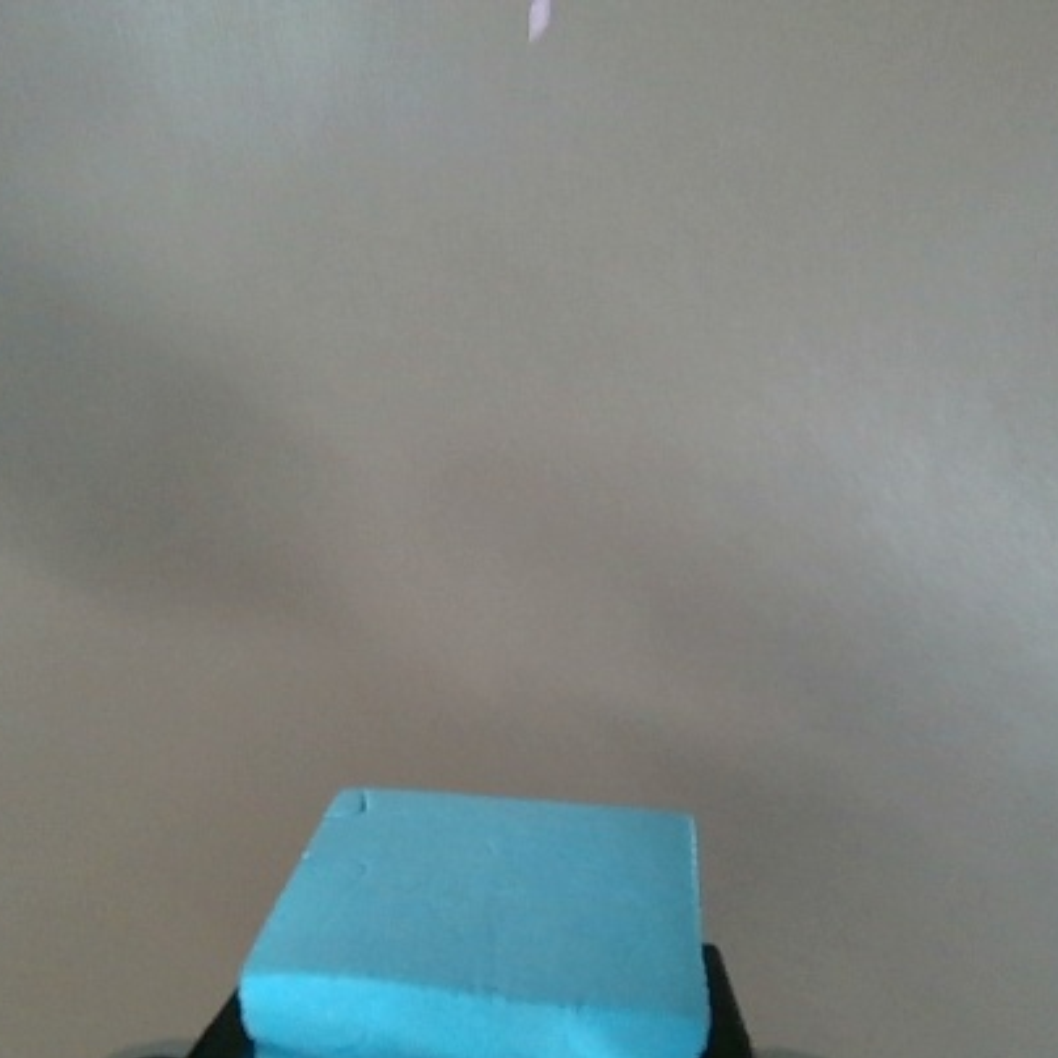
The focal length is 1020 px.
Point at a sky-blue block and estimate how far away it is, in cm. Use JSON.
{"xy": [475, 1001], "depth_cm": 12.7}
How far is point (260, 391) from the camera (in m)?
0.33
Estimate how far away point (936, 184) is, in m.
0.32
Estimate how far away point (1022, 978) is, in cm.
42.2
